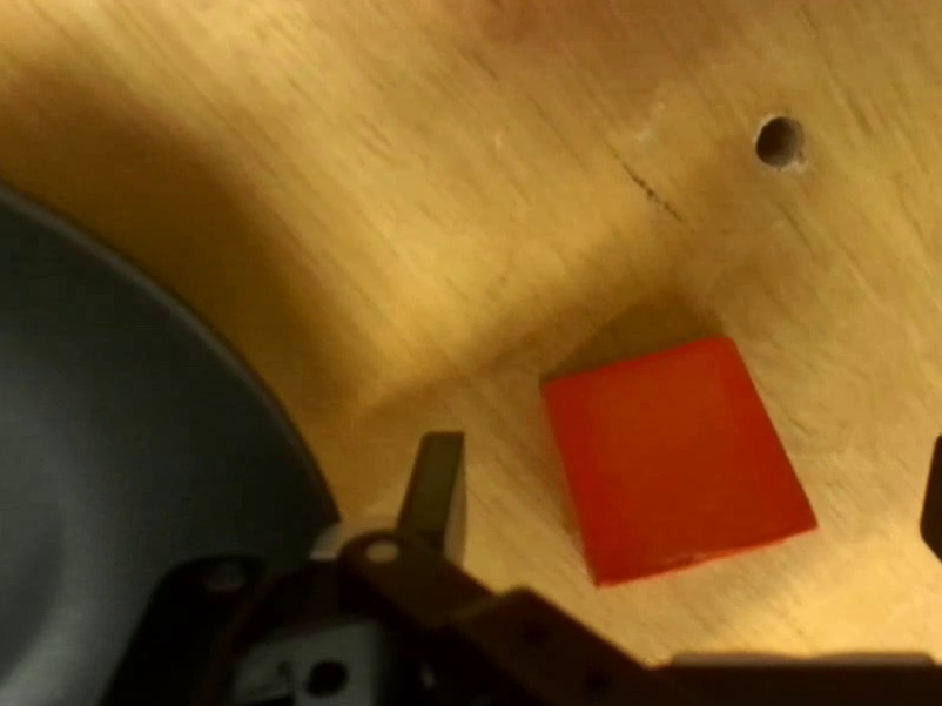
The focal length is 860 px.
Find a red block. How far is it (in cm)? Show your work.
Location: (684, 490)
Opposite edges: (569, 486), (774, 430)
Size in pixels = √((774 - 569)² + (486 - 430)²) = 213 px
Physical size ≈ 3.9 cm
Depth = focal length · physical size / size in pixels = 860 · 3.9 / 213 = 15.7 cm
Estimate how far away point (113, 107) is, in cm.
14.5
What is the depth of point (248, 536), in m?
0.161
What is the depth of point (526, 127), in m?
0.155
